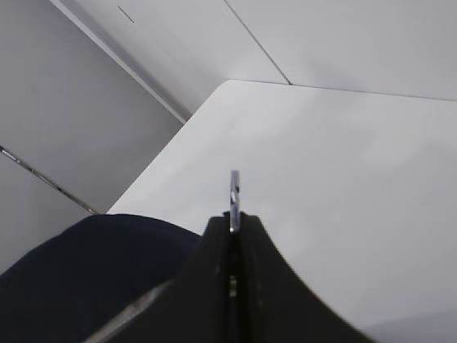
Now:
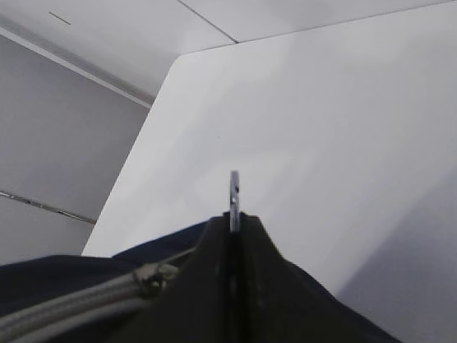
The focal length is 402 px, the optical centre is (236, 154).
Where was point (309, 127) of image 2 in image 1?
[346, 185]
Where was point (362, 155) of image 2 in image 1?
[395, 227]
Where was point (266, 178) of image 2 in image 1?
[290, 220]
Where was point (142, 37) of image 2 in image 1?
[198, 52]
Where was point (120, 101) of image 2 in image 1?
[150, 103]
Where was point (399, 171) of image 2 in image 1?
[431, 254]
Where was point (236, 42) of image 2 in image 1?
[289, 83]
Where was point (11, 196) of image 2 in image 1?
[17, 161]
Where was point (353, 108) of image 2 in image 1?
[395, 179]
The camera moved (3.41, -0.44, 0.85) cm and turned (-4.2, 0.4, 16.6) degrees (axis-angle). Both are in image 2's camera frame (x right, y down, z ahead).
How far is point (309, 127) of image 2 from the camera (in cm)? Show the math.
In image 1: (346, 185)
Lens distortion: small
With the camera's turn undone = (346, 185) rotated by (4.2, -0.4, -16.6) degrees = (343, 124)
Shift in x = 343 − 309 = 34 px
Pixels from centre = 343 − 236 = 107 px
Depth = (focal length × move right − pixels from centre × move ahead) / shift = (402 × 3.41 − 107 × 0.85) / 34 = (1370.82 − 90.95) / 34 = 1279.87 / 34 = 37.6 cm
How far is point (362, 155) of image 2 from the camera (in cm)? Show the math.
In image 1: (395, 227)
Lens distortion: small
With the camera's turn undone = (395, 227) rotated by (4.2, -0.4, -16.6) degrees = (401, 150)
Shift in x = 401 − 362 = 39 px
Pixels from centre = 401 − 236 = 165 px
Depth = (focal length × move right − pixels from centre × move ahead) / shift = (402 × 3.41 − 165 × 0.85) / 39 = (1370.82 − 140.25) / 39 = 1230.57 / 39 = 31.6 cm
